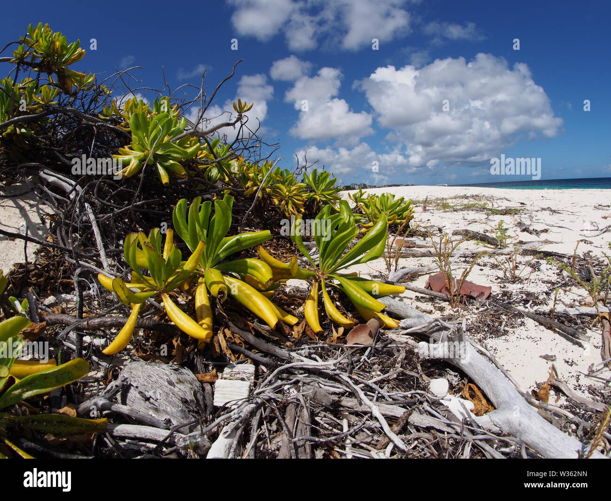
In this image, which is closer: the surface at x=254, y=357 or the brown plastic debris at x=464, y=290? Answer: The surface at x=254, y=357
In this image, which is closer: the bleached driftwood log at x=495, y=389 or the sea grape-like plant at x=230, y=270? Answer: The bleached driftwood log
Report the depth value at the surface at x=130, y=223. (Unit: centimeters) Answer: 101.0 centimeters
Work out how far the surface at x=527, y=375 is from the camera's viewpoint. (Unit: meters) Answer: 0.663 meters
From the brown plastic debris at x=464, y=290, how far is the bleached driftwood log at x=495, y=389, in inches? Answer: 14.4 inches
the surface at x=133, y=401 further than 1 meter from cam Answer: No
